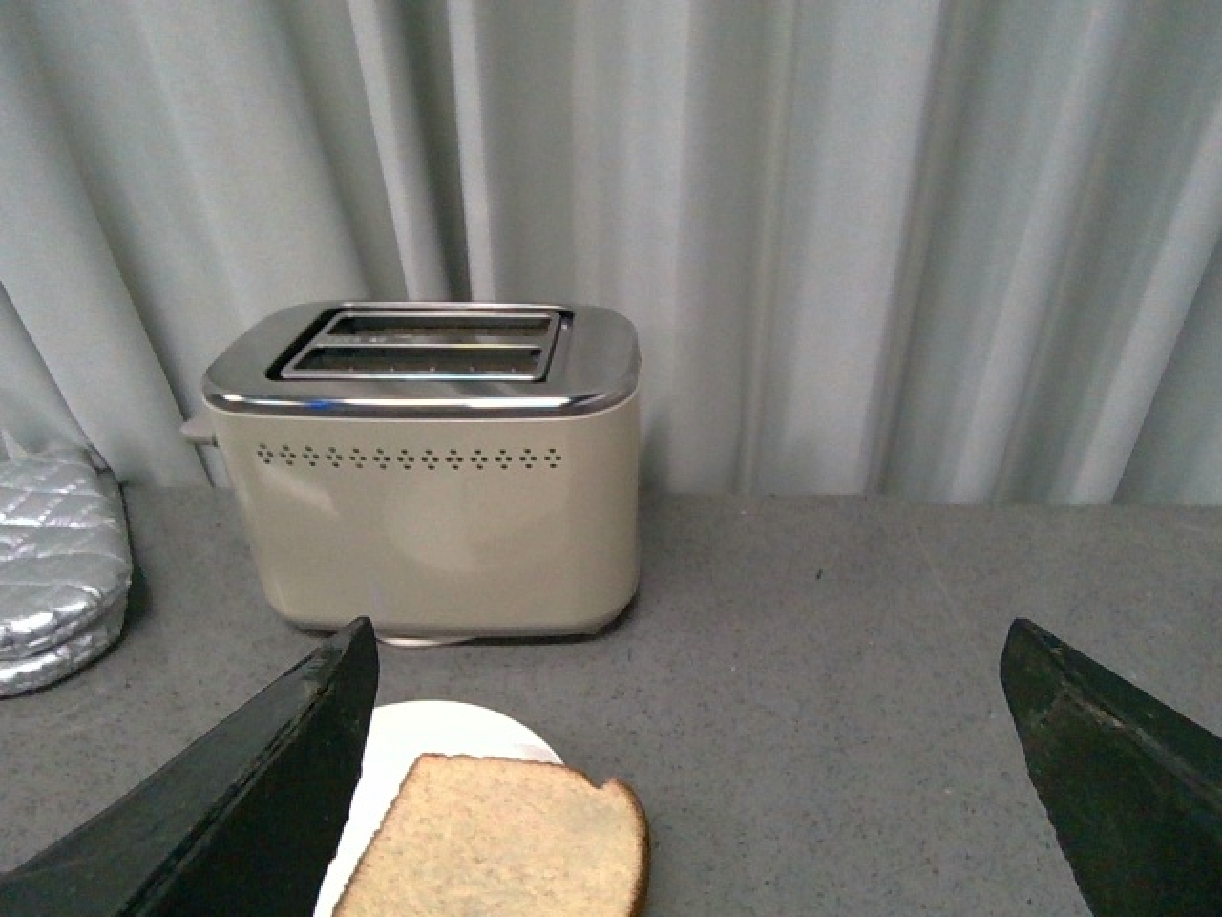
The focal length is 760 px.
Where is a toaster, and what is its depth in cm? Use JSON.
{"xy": [430, 457], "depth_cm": 41.5}
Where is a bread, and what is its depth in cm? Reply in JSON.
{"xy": [482, 835], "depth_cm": 36.1}
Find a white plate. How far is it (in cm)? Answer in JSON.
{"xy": [447, 726], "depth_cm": 42.8}
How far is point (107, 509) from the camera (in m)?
0.586
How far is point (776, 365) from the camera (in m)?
0.643
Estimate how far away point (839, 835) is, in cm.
38.0
